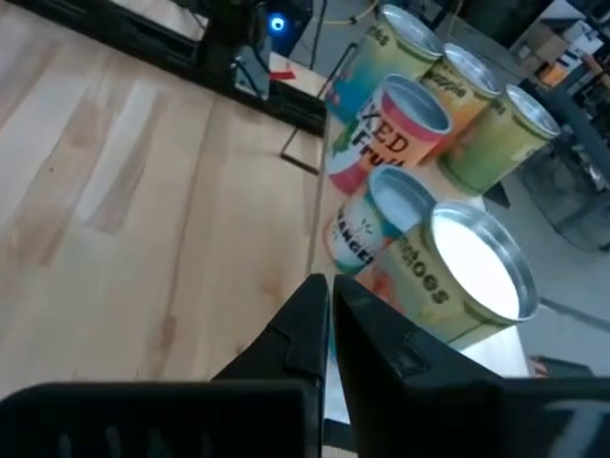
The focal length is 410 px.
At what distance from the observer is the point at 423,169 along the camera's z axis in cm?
43.1

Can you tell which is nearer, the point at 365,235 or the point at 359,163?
the point at 365,235

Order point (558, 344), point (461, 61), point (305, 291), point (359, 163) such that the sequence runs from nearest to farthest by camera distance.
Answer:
point (305, 291) < point (359, 163) < point (461, 61) < point (558, 344)

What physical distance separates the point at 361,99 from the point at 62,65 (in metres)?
0.351

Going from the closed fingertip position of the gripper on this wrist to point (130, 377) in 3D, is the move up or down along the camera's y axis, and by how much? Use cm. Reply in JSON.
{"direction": "down", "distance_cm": 9.6}

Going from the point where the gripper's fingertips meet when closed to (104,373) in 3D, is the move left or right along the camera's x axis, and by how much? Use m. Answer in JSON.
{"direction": "left", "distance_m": 0.160}

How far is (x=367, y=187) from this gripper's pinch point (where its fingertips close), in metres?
0.162

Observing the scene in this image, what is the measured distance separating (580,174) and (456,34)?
2.236 m

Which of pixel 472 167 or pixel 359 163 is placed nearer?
pixel 359 163

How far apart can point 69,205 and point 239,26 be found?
0.309 metres

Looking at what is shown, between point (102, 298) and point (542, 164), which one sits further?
point (542, 164)

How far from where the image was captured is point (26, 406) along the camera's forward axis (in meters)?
0.034

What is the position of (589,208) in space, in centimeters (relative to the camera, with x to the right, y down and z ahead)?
(204.9, -15.1, 300.3)

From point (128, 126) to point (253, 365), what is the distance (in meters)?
0.467

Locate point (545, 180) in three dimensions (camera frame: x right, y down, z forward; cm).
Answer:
(204.0, -41.5, 352.8)

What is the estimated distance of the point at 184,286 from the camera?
1.262 ft

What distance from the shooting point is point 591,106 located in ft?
11.067

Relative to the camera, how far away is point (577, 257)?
115.19 inches

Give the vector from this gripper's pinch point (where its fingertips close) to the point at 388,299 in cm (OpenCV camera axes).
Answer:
(3.3, 1.6, 9.8)

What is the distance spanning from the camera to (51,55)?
0.471 m

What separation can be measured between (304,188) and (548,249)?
2.770m

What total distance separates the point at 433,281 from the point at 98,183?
345mm

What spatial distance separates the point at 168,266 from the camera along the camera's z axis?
0.389 metres

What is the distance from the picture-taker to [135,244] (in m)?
0.384

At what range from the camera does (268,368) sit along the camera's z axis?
6.2 centimetres

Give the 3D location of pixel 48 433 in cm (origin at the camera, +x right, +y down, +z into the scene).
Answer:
(-2.2, 1.8, 3.5)

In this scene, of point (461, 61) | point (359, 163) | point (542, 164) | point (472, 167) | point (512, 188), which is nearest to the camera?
point (359, 163)
